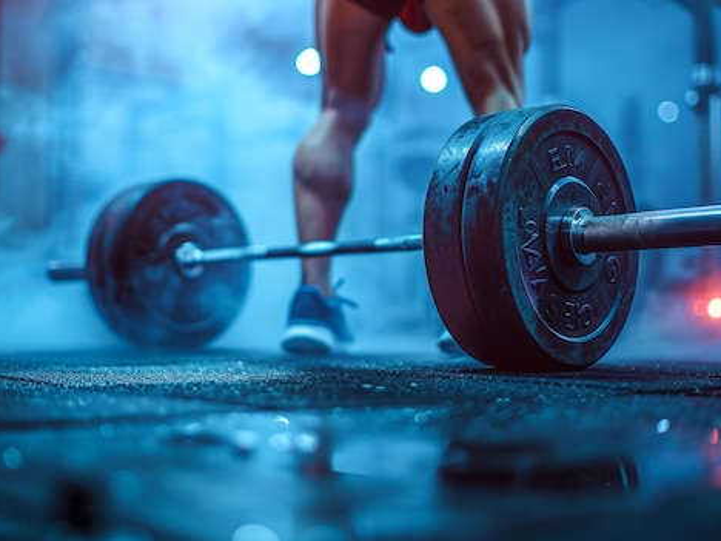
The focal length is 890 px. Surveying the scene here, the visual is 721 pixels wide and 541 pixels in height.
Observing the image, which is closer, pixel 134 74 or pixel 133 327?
pixel 133 327

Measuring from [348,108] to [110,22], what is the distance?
83.0 inches

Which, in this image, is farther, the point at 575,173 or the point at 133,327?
the point at 133,327

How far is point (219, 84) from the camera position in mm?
3772

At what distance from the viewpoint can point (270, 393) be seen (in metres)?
0.97

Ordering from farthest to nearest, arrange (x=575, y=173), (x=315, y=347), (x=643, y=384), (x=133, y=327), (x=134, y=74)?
(x=134, y=74) → (x=133, y=327) → (x=315, y=347) → (x=575, y=173) → (x=643, y=384)

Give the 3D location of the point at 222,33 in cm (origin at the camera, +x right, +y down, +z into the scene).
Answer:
(-53, -90, 339)

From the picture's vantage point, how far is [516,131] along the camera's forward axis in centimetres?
122

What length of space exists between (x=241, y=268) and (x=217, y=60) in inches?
53.7

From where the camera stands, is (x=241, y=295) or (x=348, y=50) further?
(x=241, y=295)

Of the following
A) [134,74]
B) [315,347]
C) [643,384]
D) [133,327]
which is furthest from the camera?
[134,74]

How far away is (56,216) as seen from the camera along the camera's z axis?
12.7ft

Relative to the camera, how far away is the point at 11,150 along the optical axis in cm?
406

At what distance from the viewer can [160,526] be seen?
0.39m

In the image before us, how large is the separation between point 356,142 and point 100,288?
812 millimetres

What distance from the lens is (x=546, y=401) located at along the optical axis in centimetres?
92

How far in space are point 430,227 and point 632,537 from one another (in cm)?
90

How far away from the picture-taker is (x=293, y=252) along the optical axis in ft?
6.22

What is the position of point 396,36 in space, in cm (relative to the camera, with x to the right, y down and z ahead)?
(21, -137, 521)

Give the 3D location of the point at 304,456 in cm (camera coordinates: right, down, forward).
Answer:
(-4, 12, 57)

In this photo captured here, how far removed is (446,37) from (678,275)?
3.20m

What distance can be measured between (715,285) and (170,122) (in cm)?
262

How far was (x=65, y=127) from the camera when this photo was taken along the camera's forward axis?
12.9 ft
